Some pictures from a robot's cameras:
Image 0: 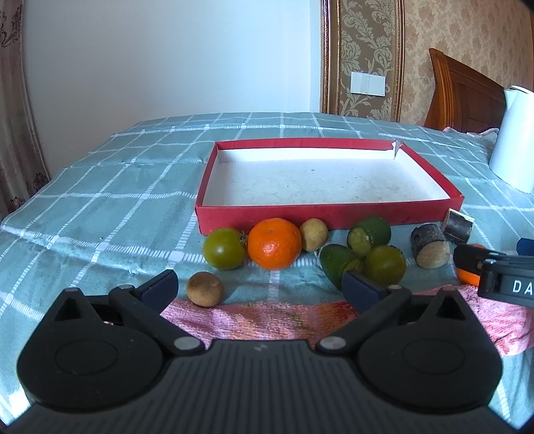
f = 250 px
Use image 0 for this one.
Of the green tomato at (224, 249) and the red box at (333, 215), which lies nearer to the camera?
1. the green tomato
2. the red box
1.

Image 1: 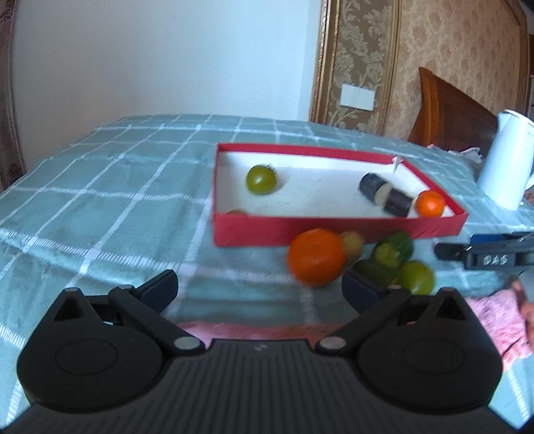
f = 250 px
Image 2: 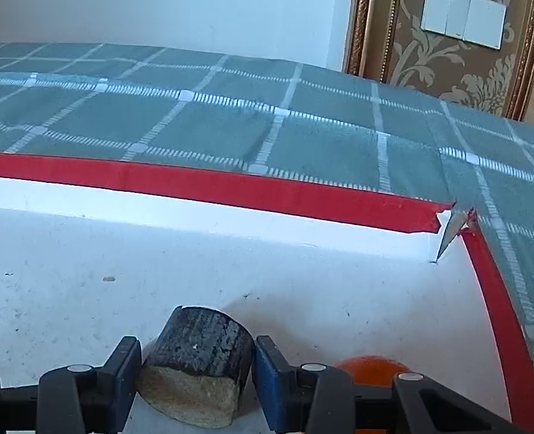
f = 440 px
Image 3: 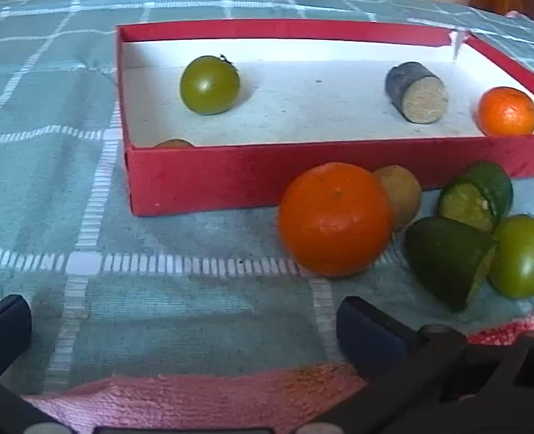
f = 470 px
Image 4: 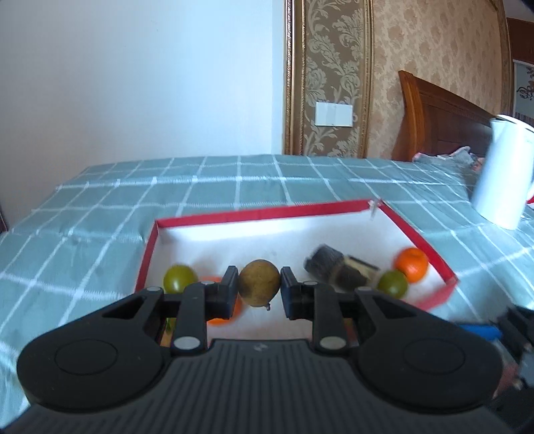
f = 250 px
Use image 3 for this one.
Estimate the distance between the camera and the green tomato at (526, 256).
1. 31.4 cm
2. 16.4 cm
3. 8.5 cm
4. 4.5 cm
2.

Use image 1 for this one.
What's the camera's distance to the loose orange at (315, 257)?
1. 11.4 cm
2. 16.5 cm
2.

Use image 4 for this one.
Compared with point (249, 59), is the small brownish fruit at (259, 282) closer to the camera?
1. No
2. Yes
2.

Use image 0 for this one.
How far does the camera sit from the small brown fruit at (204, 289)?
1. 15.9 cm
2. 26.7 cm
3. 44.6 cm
1.

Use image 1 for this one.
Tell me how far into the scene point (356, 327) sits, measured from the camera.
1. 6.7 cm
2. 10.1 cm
1.

